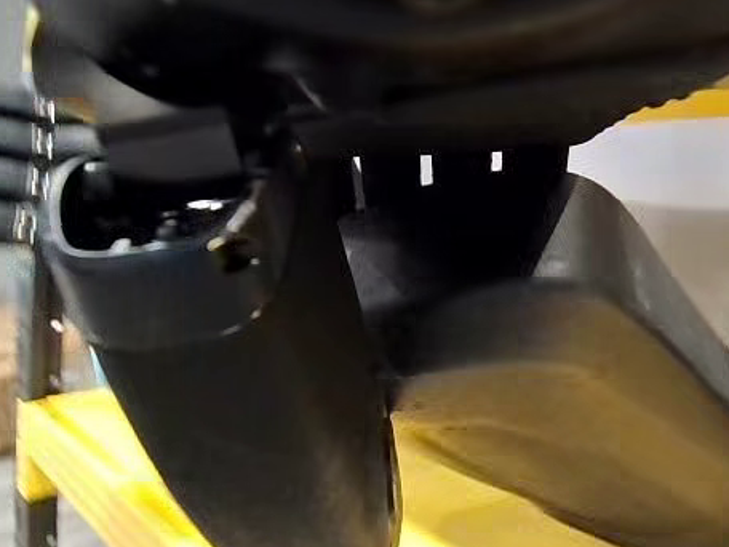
The image puts the point at 653,456 at a depth of 108mm.
A straight line from the point at 350,373 to the point at 630,293 would be 57mm long.
In the real scene, the point at 653,456 and the point at 392,336 are separated by 71mm, point to point.
The range from the camera to the point at 629,322 is 87mm.
The depth of the point at 392,336 is 93mm.
The distance between the lens and the point at 322,543 is 93mm.
Measured from the camera, the point at 630,293 is 91mm away.
